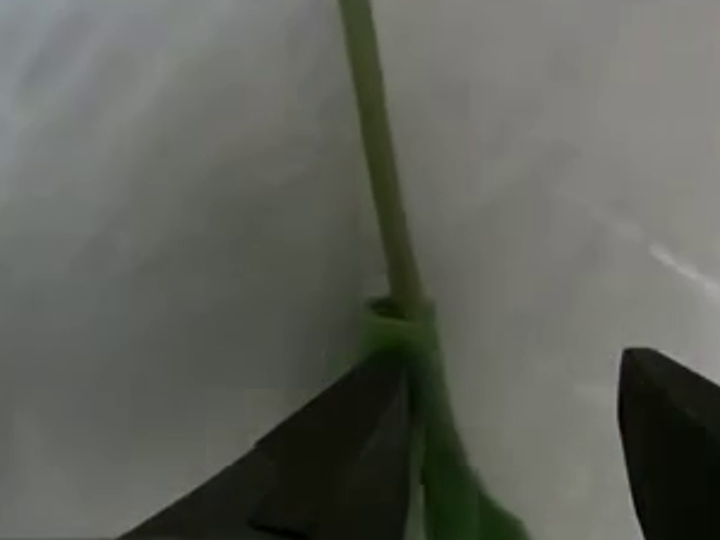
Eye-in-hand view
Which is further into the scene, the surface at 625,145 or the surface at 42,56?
The surface at 625,145

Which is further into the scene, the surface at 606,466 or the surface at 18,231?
The surface at 606,466

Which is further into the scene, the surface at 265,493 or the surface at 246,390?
The surface at 246,390

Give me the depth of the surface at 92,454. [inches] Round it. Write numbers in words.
Four inches

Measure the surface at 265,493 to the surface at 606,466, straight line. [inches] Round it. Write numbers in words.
Three inches

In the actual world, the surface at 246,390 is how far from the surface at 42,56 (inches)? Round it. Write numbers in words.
Two inches

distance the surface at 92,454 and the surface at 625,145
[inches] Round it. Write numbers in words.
Four inches

